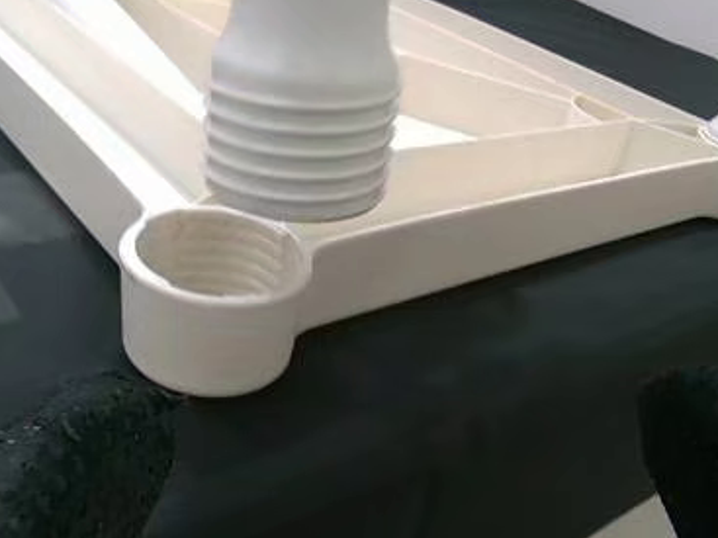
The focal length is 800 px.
Q1. I want to know how far the open corner socket at x=214, y=267 is from the camera. (in inches) Tell me briefly.
A1. Estimated at 9.7 in.

Q2. I want to know how far point x=382, y=423 is from the camera. (in inches) Tell me briefly.
A2. Estimated at 9.7 in.

Q3. I want to know how far point x=621, y=245 is from the camera. (in inches) Tell me briefly.
A3. Estimated at 15.4 in.

